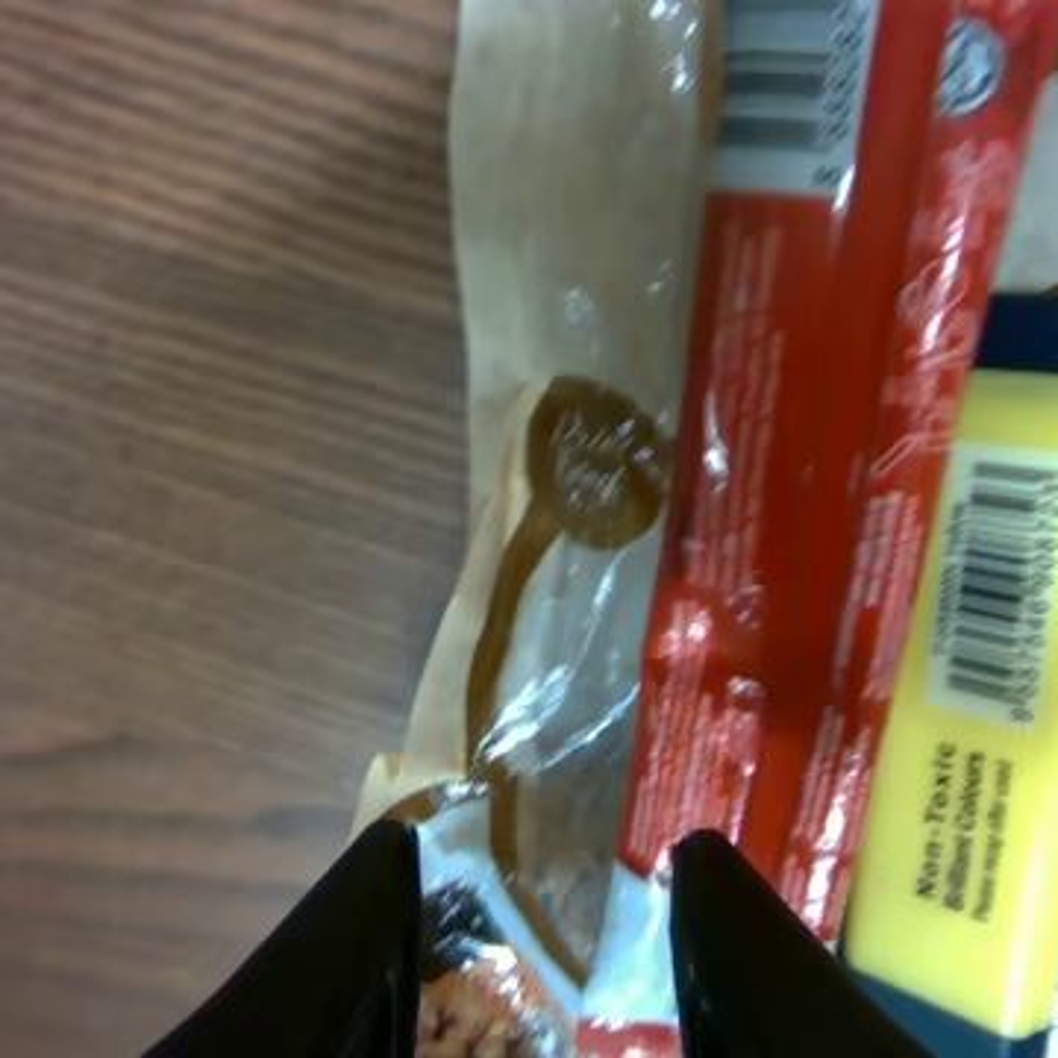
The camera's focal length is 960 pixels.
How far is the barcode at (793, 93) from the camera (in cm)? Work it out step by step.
Actual size ≈ 1.3 cm
Edge pixels: (725, 90), (862, 98)
Size in pixels = √((862 - 725)² + (98 - 90)²) = 137 px
Depth = focal length × actual size / size in pixels = 960 × 1.3 / 137 = 9.1 cm
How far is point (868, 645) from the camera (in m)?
0.10
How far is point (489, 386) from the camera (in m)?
0.14
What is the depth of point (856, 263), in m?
0.09
